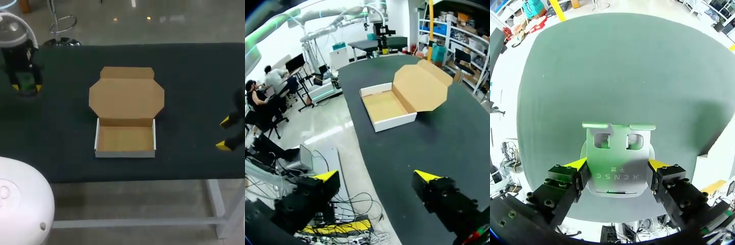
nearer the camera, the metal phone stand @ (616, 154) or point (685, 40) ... metal phone stand @ (616, 154)
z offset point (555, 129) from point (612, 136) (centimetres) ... 13.8
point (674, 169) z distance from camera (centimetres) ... 6.9
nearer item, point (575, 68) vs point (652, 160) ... point (652, 160)
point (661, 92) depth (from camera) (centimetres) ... 22.5
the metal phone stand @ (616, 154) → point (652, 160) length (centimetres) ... 3.6
